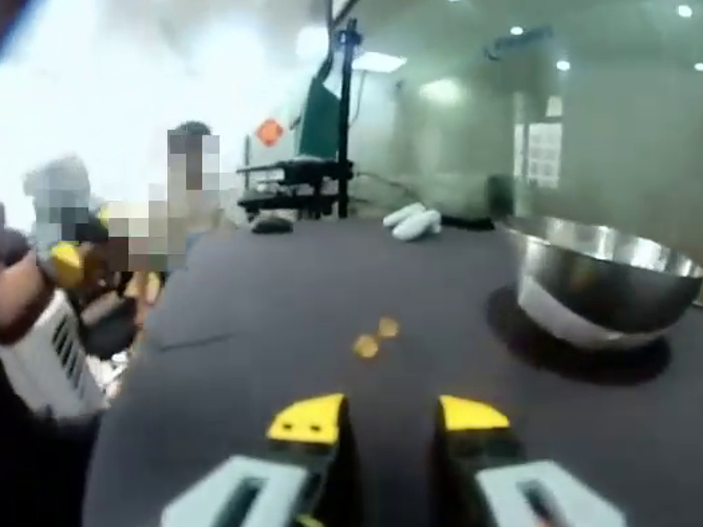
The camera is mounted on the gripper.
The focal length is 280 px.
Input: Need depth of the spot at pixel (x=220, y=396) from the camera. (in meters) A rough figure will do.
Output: 0.15
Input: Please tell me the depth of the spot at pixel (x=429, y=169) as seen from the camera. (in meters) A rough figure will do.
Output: 0.96
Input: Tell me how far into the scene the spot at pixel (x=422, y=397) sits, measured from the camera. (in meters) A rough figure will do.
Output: 0.15
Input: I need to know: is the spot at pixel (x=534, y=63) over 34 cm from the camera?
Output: yes
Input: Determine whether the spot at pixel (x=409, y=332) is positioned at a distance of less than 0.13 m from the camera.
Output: no
